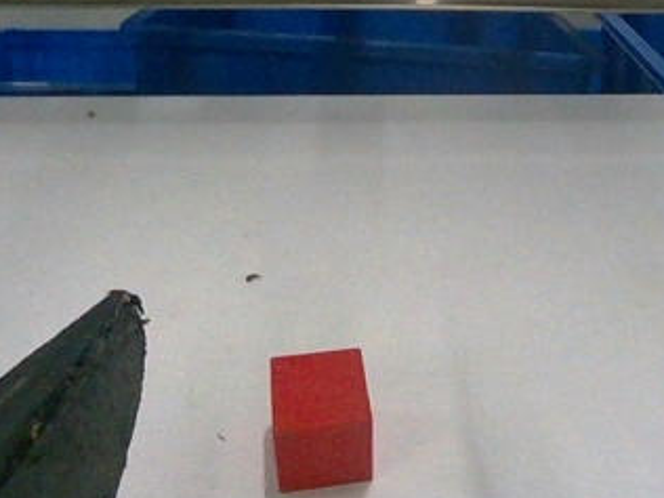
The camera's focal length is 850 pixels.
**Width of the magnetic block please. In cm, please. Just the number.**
3

